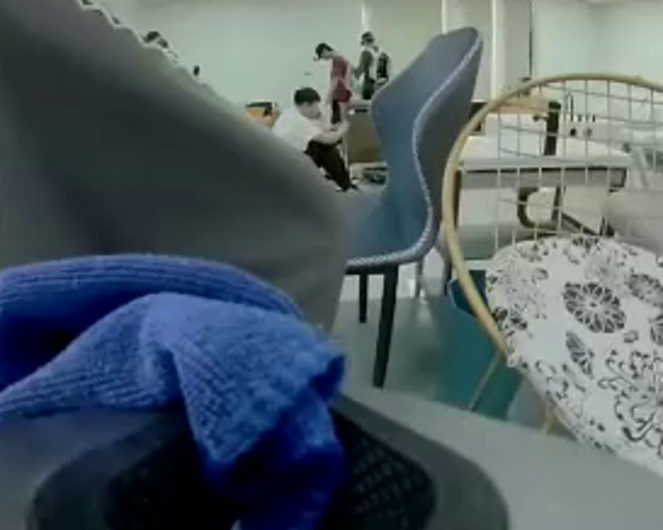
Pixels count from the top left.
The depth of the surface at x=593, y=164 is 107.5 cm.
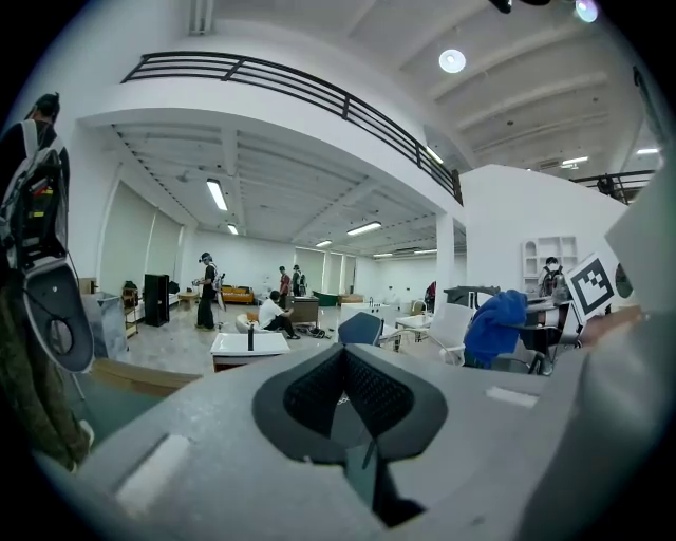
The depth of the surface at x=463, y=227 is 301.7 cm.
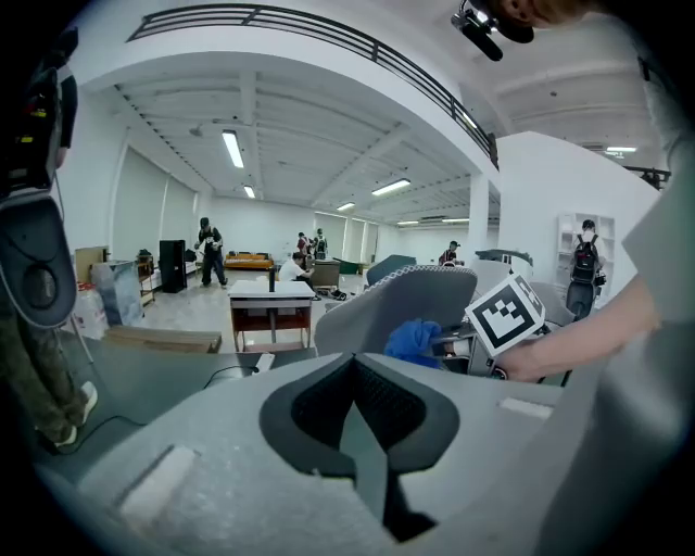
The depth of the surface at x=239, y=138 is 199.1 cm.
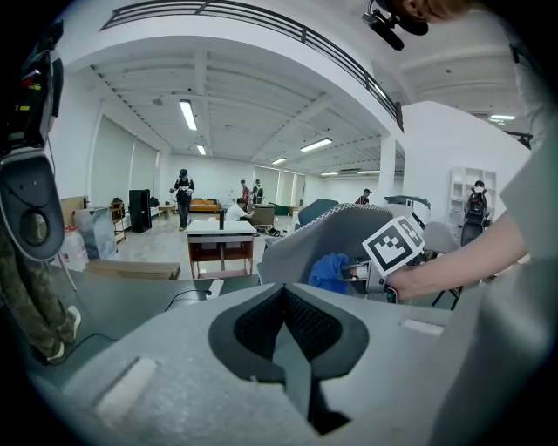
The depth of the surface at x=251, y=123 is 282.8 cm.
